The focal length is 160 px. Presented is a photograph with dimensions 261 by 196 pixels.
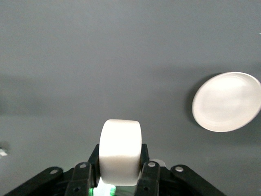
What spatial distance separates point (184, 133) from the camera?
0.540 meters

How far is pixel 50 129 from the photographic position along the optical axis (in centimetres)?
56.7

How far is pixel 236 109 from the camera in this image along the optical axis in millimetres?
484

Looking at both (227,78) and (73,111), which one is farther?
(73,111)

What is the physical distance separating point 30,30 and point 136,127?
45.2 cm

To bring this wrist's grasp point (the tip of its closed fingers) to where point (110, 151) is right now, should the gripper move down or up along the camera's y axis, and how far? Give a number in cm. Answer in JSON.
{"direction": "up", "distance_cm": 1.9}

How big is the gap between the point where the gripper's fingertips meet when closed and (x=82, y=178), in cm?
6.8

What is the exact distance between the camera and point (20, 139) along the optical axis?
1.956 feet

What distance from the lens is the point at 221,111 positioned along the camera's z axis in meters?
0.490

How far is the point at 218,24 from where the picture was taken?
1.298ft

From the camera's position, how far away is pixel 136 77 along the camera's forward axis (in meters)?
0.468

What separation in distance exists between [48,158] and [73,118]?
0.763 feet

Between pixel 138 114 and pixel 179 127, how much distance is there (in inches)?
5.82

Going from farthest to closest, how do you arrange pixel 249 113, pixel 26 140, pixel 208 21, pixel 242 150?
pixel 26 140 → pixel 242 150 → pixel 249 113 → pixel 208 21

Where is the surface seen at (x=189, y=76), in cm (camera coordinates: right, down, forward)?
(16.7, -6.8, 45.7)

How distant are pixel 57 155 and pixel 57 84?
11.90 inches

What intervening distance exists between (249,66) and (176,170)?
1.515ft

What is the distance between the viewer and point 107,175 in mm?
133

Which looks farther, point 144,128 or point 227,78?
point 144,128

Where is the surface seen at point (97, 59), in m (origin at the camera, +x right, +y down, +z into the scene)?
(-0.099, -0.114, 0.452)

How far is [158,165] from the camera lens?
11.6cm

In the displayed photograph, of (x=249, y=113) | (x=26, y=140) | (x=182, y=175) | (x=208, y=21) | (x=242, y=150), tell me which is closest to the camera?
(x=182, y=175)

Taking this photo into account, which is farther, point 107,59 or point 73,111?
point 73,111

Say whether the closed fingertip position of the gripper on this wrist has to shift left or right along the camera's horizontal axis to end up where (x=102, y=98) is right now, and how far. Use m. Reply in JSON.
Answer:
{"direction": "left", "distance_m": 0.084}

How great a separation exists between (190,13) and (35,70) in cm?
46.6

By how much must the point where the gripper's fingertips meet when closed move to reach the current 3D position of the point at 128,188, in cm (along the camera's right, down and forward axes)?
(-0.1, 32.5, 51.8)

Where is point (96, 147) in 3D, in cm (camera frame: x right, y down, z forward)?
(-3.4, 4.5, 15.1)
